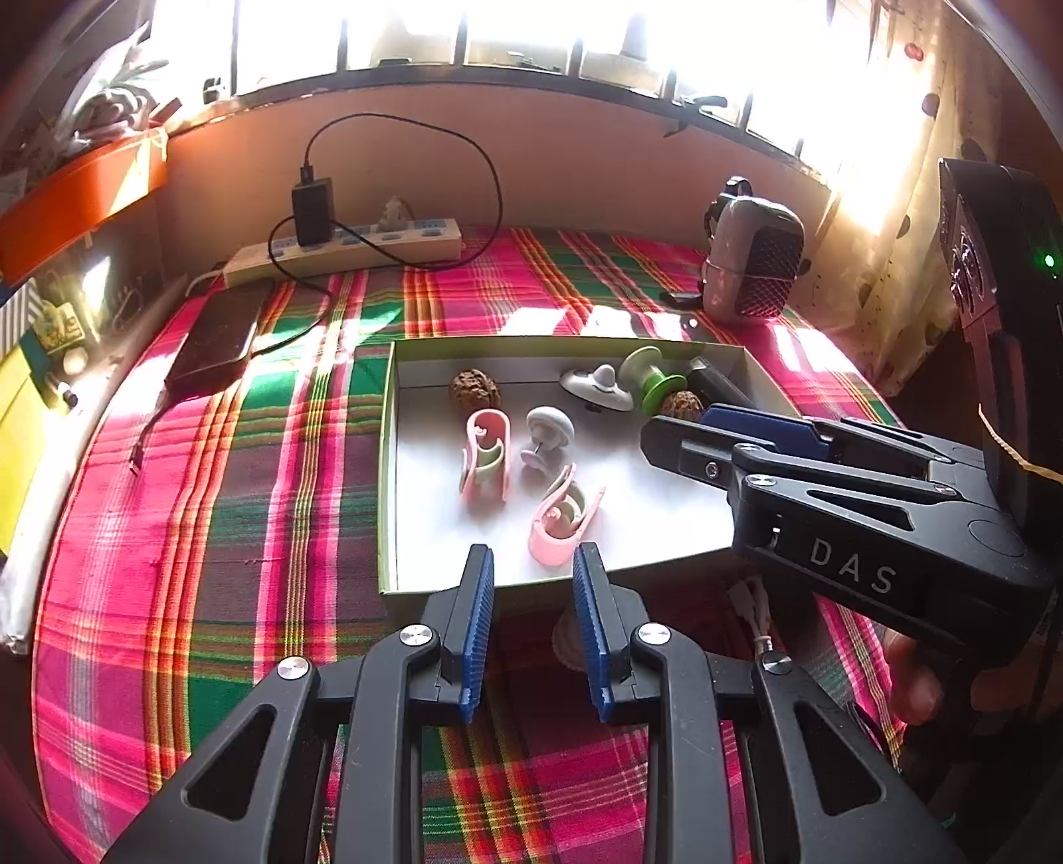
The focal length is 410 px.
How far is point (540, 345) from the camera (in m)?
0.234
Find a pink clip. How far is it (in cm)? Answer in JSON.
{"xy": [563, 517], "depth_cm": 17.4}
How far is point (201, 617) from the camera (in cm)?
12.8
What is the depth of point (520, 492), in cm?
19.7
